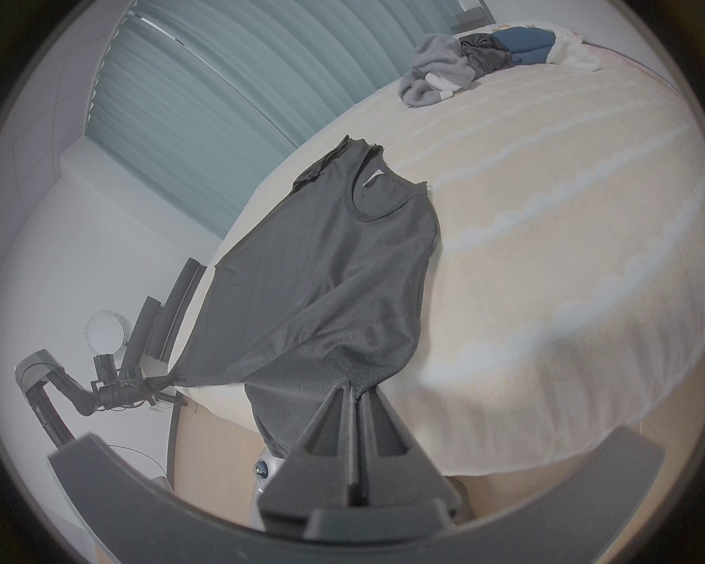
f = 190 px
Between pixel column 463, row 281 and pixel column 484, row 411, the more distant from the lens is pixel column 463, row 281.
From the lens, pixel column 216, row 234 is about 2257 millimetres away.
From pixel column 422, row 366 to pixel column 463, row 281 it is 58 millimetres.
From the lens, pixel column 422, row 366 is about 103 millimetres away.
